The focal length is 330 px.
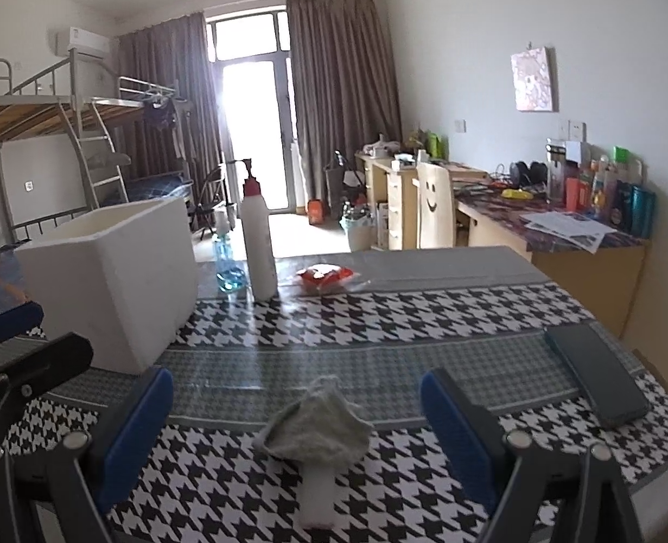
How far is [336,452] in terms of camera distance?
199 mm

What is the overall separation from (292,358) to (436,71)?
271.5 centimetres

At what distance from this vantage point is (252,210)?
422 millimetres

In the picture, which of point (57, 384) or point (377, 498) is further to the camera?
point (377, 498)

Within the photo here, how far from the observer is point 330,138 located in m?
3.608

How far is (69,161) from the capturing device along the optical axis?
241.9 centimetres

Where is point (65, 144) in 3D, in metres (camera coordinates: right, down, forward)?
(-2.618, -1.312, 2.331)

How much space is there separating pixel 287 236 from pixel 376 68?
2.240 meters

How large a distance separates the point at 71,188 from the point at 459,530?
3.699 m

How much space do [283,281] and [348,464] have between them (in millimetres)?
337

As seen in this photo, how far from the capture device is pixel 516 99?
1.321 metres

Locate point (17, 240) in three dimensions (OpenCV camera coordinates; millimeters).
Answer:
(-2477, -271, 1727)

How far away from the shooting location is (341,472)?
0.212m

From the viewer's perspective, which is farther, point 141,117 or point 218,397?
point 141,117

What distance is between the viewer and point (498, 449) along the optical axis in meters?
0.066

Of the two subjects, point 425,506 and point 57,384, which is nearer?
point 57,384

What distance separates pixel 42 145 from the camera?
1.981 m

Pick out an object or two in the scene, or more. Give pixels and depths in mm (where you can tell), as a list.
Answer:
- white foam box [116,284]: 269 mm
- grey-capped plush mushroom [315,439]: 206 mm
- houndstooth tabletop [404,311]: 419 mm
- dark phone [594,376]
